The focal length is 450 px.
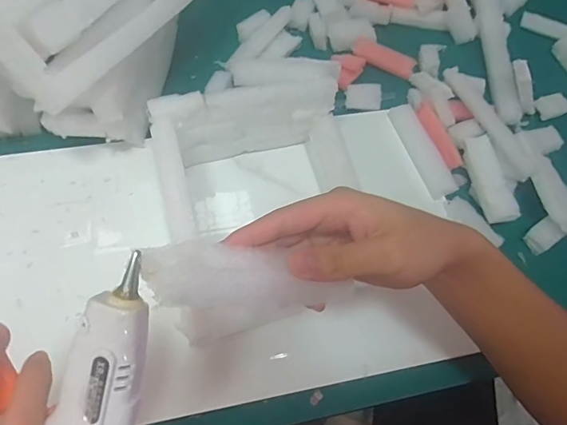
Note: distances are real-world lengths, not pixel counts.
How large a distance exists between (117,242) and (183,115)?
0.478 feet

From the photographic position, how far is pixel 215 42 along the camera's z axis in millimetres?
610

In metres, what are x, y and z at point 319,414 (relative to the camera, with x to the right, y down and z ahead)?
(0.032, 0.183, 0.410)

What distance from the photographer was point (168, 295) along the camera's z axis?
21.5 cm

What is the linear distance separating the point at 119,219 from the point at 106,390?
28.8 centimetres

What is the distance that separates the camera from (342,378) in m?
0.411

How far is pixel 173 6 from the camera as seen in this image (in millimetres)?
474

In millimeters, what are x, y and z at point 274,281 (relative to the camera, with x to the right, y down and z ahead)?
(-5, 39, 256)

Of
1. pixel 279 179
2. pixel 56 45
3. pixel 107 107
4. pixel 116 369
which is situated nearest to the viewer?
pixel 116 369

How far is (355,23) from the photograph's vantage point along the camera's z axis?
62.6 cm

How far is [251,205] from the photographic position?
48.6 centimetres

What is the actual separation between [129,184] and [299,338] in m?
0.246

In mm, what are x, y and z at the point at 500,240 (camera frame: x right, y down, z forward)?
(233, 30, 484)

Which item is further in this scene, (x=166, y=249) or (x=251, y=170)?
(x=251, y=170)

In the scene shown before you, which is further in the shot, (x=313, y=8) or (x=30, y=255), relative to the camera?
(x=313, y=8)

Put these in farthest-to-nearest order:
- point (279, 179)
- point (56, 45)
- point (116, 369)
point (279, 179), point (56, 45), point (116, 369)

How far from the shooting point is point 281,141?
0.505 meters

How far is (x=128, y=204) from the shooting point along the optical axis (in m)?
0.482

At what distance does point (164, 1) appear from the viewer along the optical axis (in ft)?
1.533

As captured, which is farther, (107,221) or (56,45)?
(107,221)

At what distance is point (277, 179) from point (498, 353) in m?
0.277

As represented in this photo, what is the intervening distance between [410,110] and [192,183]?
272 millimetres

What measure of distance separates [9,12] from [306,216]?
0.972 feet
